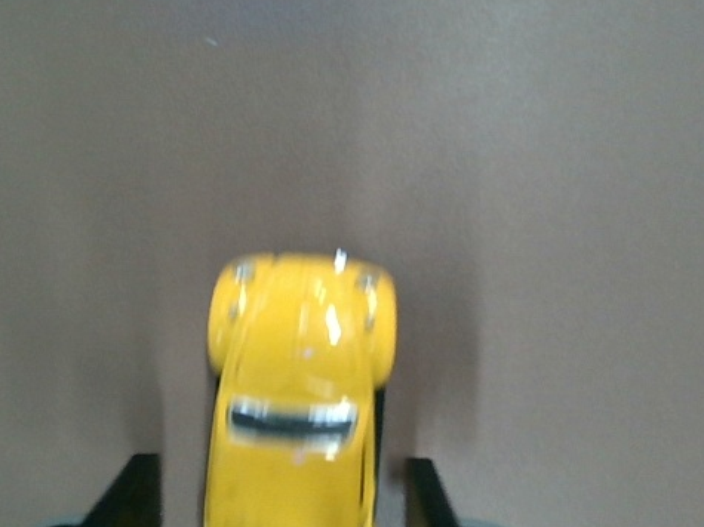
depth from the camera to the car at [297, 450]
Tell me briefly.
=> It's about 5 inches away.
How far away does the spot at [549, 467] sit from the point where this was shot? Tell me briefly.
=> It's 6 inches away.
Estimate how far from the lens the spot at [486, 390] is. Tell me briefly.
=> About 6 inches.
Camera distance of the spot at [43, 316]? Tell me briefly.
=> 6 inches, roughly.
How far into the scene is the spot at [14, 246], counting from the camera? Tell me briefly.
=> The depth is 6 inches.
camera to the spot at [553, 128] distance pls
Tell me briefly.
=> About 6 inches.
